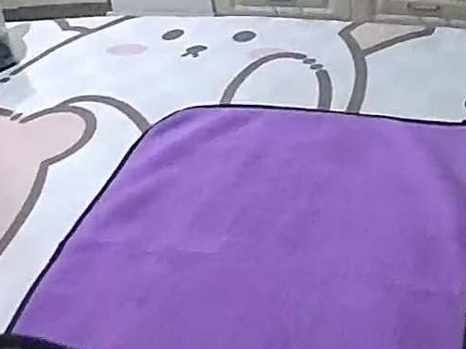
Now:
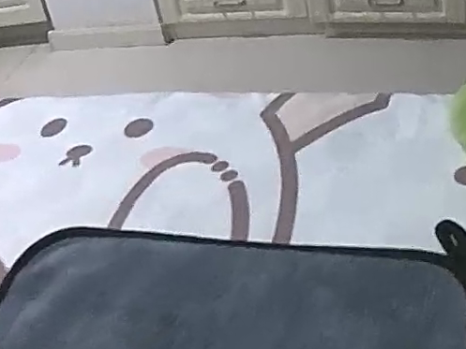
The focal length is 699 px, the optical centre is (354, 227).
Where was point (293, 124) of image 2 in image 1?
[364, 40]
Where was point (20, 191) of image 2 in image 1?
[149, 71]
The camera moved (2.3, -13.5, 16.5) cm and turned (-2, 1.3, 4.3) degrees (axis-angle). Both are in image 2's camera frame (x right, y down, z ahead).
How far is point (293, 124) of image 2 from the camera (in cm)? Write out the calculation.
Same point in image 1: (364, 40)
Lens distortion: too large to triangulate
Depth by eye ≈ 51.2 cm
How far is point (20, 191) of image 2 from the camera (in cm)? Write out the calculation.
Same point in image 1: (149, 71)
Lens distortion: too large to triangulate
Depth by eye ≈ 48.9 cm
